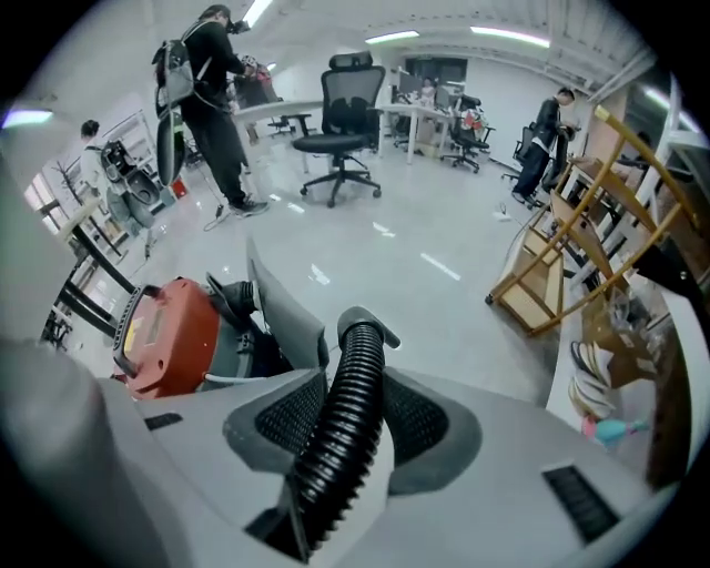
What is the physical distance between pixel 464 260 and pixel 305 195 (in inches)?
50.76

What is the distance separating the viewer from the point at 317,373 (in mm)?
93

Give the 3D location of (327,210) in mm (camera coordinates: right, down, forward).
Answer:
(-177, -555, 1131)

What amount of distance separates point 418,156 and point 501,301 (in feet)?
8.958

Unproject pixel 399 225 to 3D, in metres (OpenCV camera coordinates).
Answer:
(0.293, -0.388, 0.992)

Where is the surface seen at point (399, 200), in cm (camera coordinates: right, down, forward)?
(37.1, -69.1, 121.2)

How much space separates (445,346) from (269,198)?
5.361 feet

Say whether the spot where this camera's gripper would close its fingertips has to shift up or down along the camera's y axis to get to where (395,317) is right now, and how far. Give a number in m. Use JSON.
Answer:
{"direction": "down", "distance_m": 0.062}

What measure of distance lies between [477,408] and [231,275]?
103.5 centimetres

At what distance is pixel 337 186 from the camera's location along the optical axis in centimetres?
114.4

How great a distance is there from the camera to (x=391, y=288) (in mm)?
715

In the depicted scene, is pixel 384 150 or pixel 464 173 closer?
pixel 464 173

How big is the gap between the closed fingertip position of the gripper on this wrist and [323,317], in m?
0.556

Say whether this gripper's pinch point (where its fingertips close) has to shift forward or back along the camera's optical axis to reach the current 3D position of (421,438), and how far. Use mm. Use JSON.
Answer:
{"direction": "back", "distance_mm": 49}

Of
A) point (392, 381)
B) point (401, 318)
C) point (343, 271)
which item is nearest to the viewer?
point (392, 381)

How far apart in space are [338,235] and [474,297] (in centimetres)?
77.3

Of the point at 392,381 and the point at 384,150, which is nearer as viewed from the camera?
the point at 392,381

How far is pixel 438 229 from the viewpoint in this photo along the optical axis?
97.4 cm

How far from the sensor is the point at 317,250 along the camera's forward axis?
87.8cm

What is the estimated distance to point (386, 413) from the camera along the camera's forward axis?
9.1 cm

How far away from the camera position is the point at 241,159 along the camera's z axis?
34.23 inches

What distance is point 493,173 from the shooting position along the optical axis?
2043mm

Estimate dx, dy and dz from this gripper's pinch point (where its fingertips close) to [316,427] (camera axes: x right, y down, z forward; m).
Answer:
(-0.014, 0.030, -0.025)

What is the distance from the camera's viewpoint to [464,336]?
1.873 feet

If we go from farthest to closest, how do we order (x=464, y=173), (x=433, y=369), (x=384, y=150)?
1. (x=384, y=150)
2. (x=464, y=173)
3. (x=433, y=369)

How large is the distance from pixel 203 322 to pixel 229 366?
0.074 meters

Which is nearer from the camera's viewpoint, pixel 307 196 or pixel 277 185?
pixel 307 196
